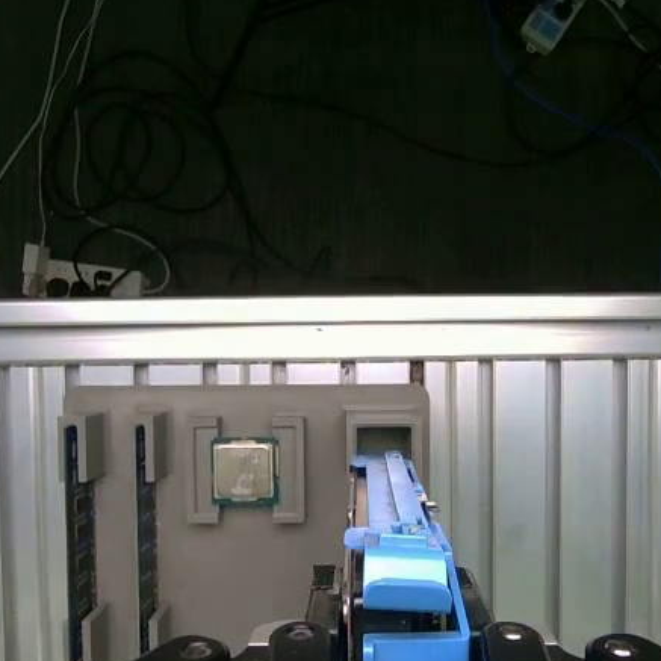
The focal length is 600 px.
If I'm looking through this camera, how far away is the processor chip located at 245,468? Depth: 32.8 cm.
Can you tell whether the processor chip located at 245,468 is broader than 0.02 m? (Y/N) Y
